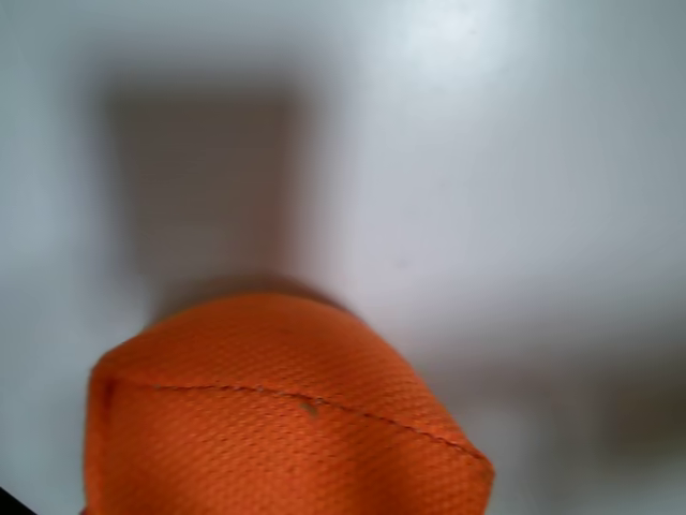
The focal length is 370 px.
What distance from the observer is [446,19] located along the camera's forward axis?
0.10 m

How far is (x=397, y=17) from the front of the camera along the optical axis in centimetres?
10.0

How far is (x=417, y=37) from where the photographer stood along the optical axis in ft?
0.33

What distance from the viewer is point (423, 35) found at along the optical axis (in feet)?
0.33
